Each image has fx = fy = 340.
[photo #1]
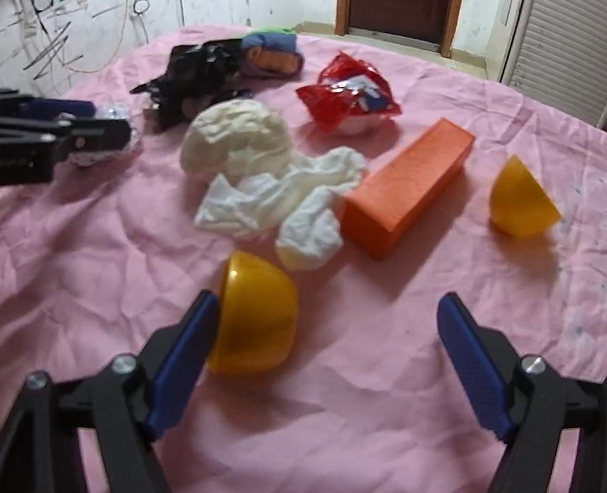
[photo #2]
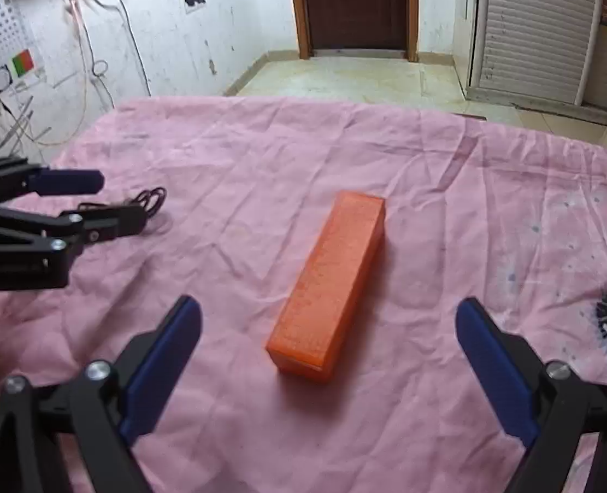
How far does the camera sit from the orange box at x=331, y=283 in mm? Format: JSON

{"value_mm": 136}

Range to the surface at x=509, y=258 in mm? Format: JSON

{"value_mm": 152}

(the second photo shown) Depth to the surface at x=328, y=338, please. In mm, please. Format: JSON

{"value_mm": 121}

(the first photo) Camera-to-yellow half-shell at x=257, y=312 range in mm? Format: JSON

{"value_mm": 101}

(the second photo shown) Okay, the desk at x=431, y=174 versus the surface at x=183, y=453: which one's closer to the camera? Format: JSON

{"value": "surface at x=183, y=453"}

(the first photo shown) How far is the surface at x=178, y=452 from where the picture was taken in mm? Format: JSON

{"value_mm": 94}

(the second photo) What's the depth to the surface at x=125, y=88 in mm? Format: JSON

{"value_mm": 1142}

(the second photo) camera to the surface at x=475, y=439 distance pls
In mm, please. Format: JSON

{"value_mm": 104}

